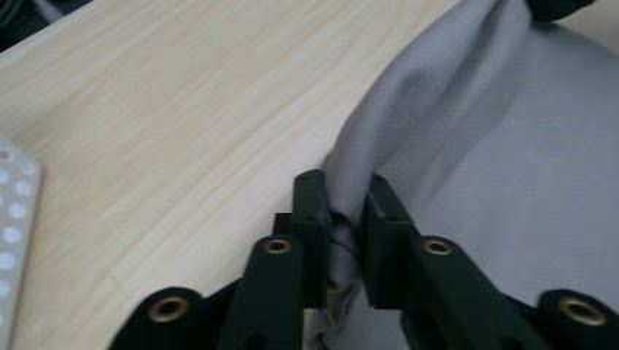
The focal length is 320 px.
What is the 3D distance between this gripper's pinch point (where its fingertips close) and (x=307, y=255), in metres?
0.04

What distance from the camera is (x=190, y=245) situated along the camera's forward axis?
0.17 metres

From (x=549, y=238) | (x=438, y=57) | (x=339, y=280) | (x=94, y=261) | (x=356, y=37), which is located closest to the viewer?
(x=339, y=280)

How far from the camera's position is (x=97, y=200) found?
19.1 cm

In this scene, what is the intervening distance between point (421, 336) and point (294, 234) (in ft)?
0.12

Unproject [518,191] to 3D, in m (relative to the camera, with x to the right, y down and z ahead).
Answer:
(0.111, 0.009, 0.166)

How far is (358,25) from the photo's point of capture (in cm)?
24.6

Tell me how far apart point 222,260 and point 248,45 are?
165mm

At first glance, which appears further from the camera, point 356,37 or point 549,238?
point 356,37

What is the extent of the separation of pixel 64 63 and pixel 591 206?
0.37 m

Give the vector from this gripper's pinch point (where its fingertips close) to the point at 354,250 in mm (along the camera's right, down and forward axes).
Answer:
(3, 13, -25)

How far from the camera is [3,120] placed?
23.0 cm

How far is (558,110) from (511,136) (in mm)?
36

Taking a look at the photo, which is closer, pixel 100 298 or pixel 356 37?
pixel 100 298

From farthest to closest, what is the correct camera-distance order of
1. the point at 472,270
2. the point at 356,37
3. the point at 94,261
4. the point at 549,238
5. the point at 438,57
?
the point at 356,37
the point at 94,261
the point at 549,238
the point at 438,57
the point at 472,270

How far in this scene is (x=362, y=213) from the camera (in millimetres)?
90

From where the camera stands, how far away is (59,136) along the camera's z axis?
218mm

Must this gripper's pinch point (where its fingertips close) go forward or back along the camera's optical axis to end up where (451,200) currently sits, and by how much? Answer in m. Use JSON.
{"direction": "forward", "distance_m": 0.054}

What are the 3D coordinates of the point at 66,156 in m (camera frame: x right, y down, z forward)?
(-0.162, -0.012, 0.209)

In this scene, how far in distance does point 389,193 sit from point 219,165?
0.428ft

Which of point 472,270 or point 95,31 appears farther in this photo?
point 95,31

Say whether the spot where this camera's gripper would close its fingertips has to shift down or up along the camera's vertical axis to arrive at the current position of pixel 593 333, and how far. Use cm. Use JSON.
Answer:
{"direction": "down", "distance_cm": 1.8}

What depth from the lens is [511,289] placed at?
0.14m

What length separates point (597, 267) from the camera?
5.46 inches

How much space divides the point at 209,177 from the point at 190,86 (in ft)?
0.26

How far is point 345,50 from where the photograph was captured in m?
0.23

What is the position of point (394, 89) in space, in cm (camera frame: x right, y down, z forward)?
(2.9, -2.9, 10.8)
